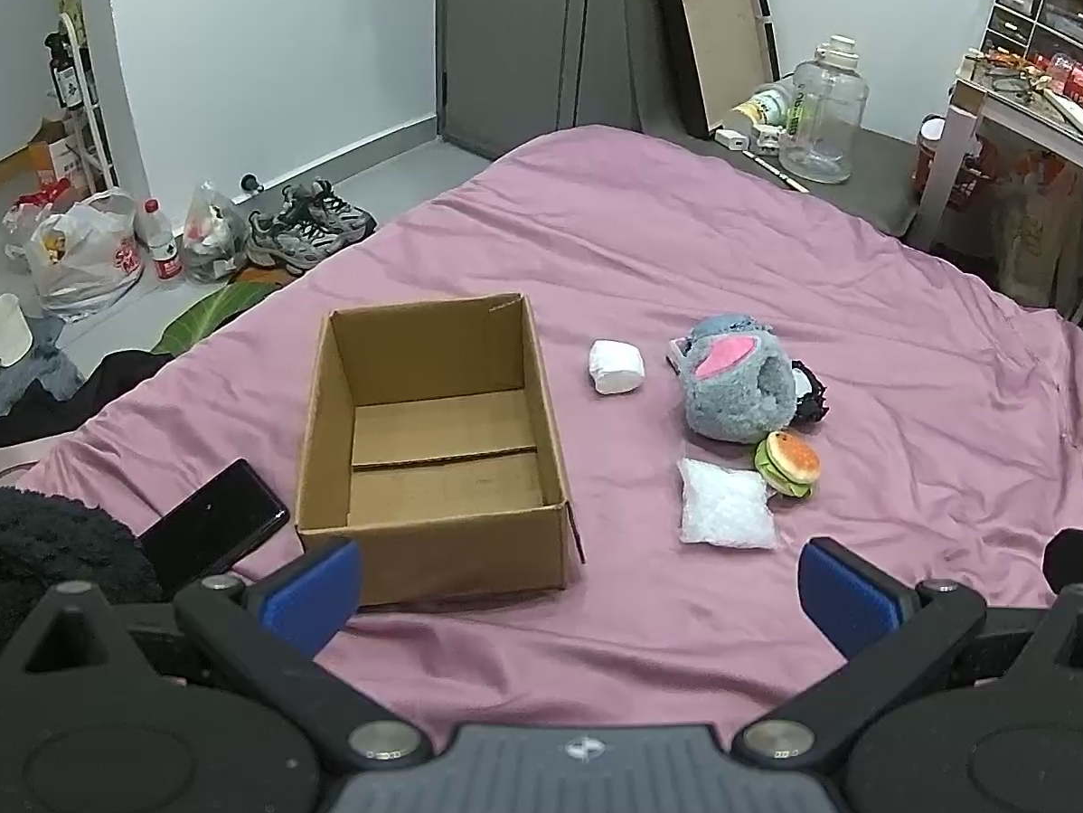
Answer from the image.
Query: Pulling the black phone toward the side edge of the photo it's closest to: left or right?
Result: left
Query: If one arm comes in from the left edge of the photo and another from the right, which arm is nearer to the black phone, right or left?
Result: left
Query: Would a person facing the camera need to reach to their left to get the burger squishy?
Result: yes
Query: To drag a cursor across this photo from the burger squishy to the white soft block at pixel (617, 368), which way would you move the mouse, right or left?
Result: left
